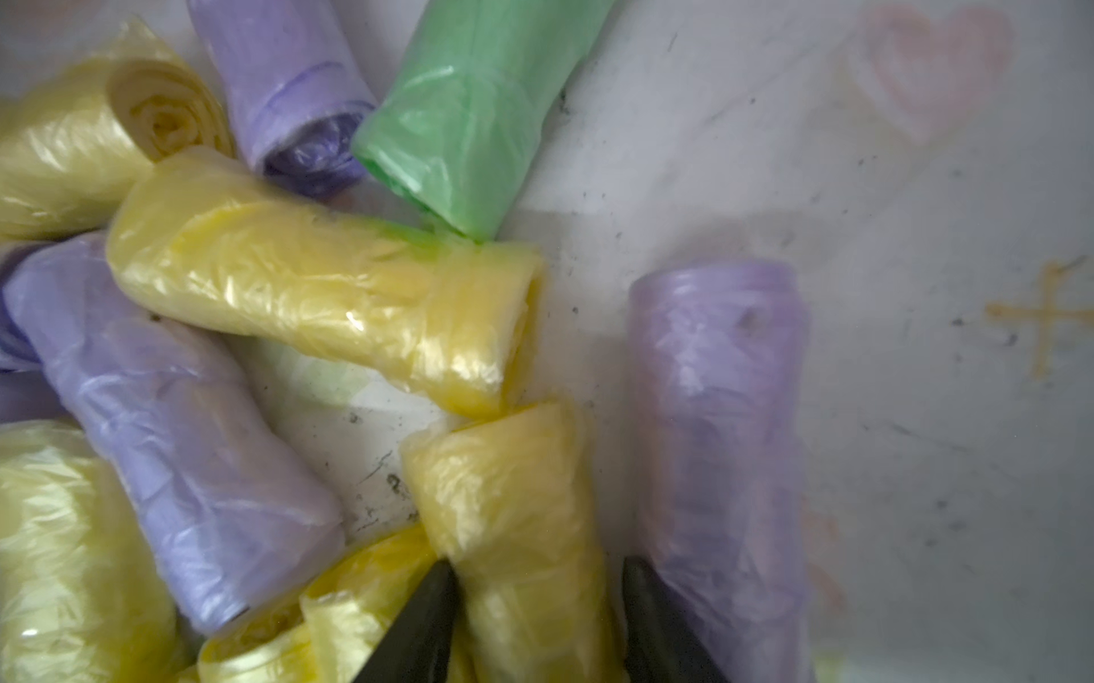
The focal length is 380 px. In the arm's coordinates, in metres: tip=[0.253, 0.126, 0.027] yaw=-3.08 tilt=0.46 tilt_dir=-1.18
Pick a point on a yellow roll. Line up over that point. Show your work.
Yellow roll: pixel (229, 254)
Going straight down, the gripper lands at: (539, 574)
Offset right in the image ≈ -0.071 m
Offset up in the image ≈ 0.072 m
Image right, in the arm's axes = (cos(yaw), sin(yaw)) = (cos(-3.08), sin(-3.08)) = (-0.998, -0.062)
Image up, in the arm's axes = (-sin(yaw), cos(yaw)) = (0.062, -0.998)
Move = offset right · image right + offset up · image up = -0.071 · (-0.998, -0.062) + 0.072 · (0.062, -0.998) = (0.075, -0.067) m
Target = tip + move = (0.253, 0.126) + (0.075, -0.067) = (0.328, 0.059) m
Distance to move = √(0.075² + (-0.067)²) = 0.101 m
Lined up before the move (within 0.02 m)? 0.101 ≥ 0.02, so no
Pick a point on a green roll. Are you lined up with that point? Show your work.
Green roll: pixel (450, 138)
Going straight down, the gripper lands at: (539, 574)
Offset right in the image ≈ -0.017 m
Offset up in the image ≈ 0.094 m
Image right, in the arm's axes = (cos(yaw), sin(yaw)) = (cos(-3.08), sin(-3.08)) = (-0.998, -0.062)
Image up, in the arm's axes = (-sin(yaw), cos(yaw)) = (0.062, -0.998)
Move = offset right · image right + offset up · image up = -0.017 · (-0.998, -0.062) + 0.094 · (0.062, -0.998) = (0.023, -0.093) m
Target = tip + move = (0.253, 0.126) + (0.023, -0.093) = (0.276, 0.033) m
Distance to move = √(0.023² + (-0.093)²) = 0.096 m
Lined up (within 0.02 m)? 0.096 ≥ 0.02, so no
